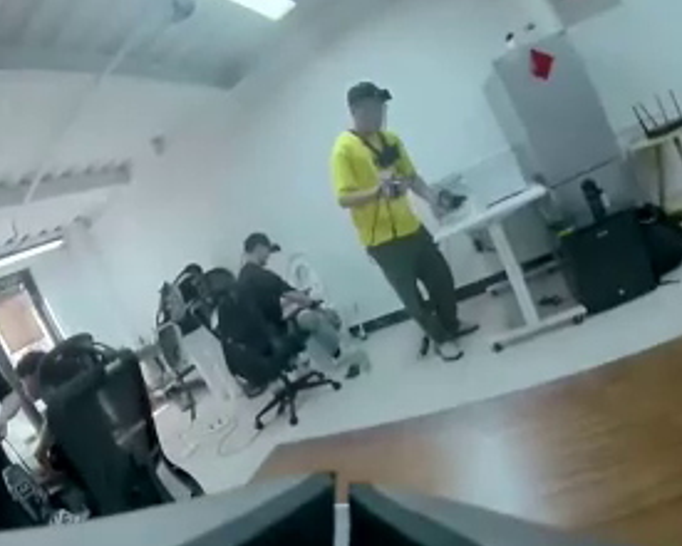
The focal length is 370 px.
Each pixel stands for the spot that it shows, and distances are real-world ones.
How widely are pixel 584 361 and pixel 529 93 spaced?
1550 mm

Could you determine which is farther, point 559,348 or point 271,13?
point 271,13

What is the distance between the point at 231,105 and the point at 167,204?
1.37 metres

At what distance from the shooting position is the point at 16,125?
2226mm

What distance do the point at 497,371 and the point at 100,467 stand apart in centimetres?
177.2

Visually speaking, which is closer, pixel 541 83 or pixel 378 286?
pixel 541 83

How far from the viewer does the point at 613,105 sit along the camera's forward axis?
211.5 centimetres

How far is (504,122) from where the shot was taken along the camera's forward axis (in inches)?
92.83

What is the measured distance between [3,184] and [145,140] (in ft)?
5.04

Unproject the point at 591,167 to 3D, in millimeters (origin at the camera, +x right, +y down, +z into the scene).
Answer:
(1510, -641, 1976)

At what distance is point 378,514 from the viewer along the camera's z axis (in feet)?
0.30

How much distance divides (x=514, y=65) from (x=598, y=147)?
707mm

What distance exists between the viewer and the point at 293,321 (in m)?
2.64

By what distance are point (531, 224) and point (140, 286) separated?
14.484ft

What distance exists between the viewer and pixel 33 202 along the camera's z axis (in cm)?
312.9

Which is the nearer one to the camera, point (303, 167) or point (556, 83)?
point (556, 83)

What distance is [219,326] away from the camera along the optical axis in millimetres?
2351

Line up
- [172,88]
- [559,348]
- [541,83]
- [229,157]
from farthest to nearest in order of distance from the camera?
[229,157], [172,88], [541,83], [559,348]

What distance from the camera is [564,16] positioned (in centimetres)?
206.6

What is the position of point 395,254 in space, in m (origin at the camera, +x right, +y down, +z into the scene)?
(0.314, -0.108, 2.133)

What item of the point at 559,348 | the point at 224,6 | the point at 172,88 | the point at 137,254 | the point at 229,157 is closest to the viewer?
the point at 559,348

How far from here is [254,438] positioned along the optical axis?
2475 millimetres

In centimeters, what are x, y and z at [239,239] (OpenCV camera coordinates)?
(-102.3, -33.9, 368.4)
